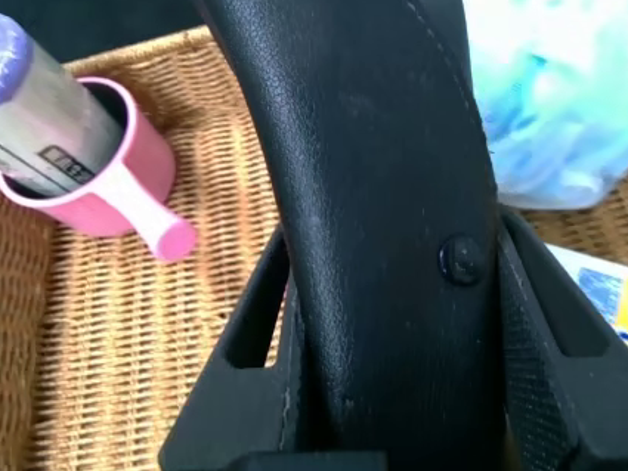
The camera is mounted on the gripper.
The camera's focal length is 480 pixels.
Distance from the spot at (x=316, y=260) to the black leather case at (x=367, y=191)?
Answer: 1.5 centimetres
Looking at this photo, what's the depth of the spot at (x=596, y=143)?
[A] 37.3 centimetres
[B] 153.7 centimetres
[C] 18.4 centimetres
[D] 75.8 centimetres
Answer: [C] 18.4 centimetres
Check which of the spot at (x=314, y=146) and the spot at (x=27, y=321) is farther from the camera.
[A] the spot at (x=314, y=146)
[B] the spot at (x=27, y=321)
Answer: [B] the spot at (x=27, y=321)
